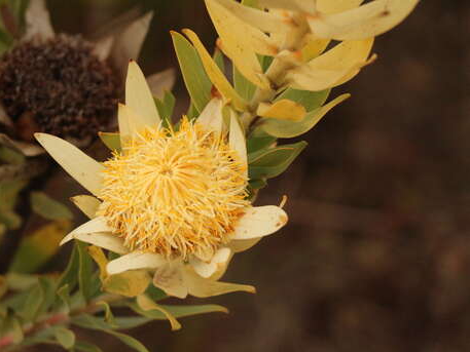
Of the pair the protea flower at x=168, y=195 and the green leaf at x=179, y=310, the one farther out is the green leaf.
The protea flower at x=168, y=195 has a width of 65 mm.
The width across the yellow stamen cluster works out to 37 mm.
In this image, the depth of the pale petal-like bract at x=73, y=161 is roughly 250 mm.
